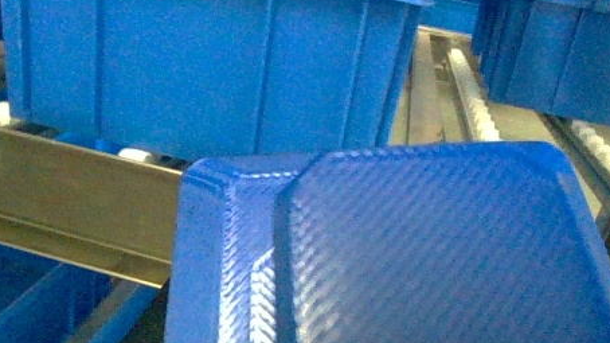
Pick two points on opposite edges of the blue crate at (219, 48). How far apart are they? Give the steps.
Actual size ≈ 32.2 cm
Opposite edges: (4, 11), (404, 80)
Apparent size = √((404 - 4)² + (80 - 11)²) = 406 px
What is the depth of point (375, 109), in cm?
39.6
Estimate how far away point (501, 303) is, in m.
0.070
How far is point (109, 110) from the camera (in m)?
0.440
